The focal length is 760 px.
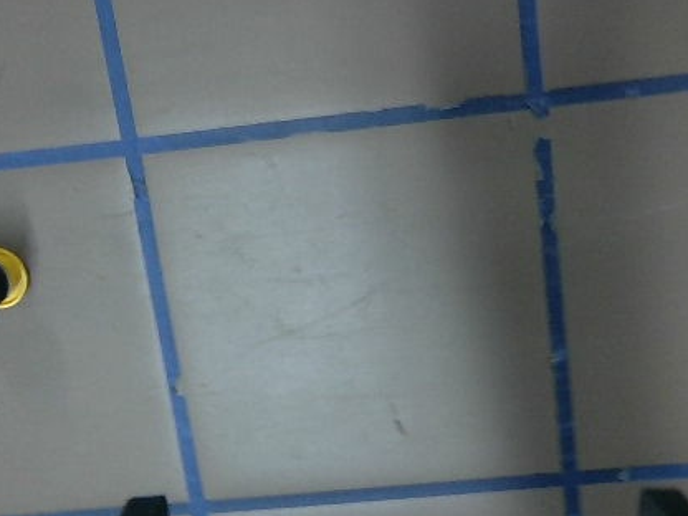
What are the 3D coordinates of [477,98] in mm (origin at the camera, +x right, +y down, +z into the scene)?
(74, -88, 420)

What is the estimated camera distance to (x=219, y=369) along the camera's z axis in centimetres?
46.9

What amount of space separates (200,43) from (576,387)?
296 mm

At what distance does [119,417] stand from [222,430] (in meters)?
0.065

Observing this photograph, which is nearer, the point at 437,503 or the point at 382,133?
the point at 382,133

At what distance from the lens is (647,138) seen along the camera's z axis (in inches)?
16.59

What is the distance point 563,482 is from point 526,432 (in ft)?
0.132

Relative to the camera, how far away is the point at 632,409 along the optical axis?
0.462 m

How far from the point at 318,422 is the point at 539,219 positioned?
18.1 cm

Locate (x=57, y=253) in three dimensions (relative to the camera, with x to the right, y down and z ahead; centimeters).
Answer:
(-17.1, -0.3, 45.5)

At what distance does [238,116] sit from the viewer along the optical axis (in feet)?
1.409

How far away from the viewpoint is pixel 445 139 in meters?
0.427

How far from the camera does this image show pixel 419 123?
1.396 feet

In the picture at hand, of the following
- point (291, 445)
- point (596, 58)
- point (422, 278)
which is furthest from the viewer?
point (291, 445)

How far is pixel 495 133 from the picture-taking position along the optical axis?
1.394 feet

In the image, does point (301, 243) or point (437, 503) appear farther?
point (437, 503)

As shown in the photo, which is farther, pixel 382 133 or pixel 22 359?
pixel 22 359

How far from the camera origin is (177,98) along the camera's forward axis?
429 mm

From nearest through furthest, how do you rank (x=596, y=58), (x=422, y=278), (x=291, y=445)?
(x=596, y=58)
(x=422, y=278)
(x=291, y=445)

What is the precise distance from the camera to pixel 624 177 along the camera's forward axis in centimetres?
42.8

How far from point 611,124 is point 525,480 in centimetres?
22.1

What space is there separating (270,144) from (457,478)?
0.769 ft

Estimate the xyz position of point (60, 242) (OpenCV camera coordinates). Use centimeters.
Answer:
(-16.8, -0.9, 45.3)
